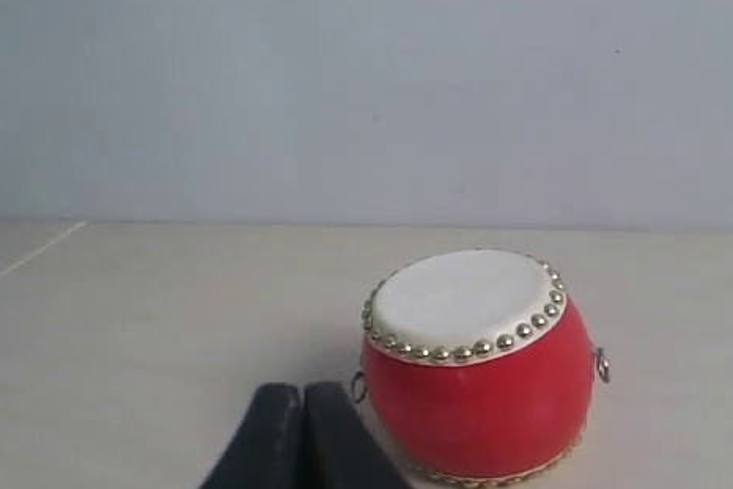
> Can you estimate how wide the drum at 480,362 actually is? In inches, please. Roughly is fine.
Approximately 5 inches
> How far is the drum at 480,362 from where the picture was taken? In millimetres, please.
Approximately 428 millimetres
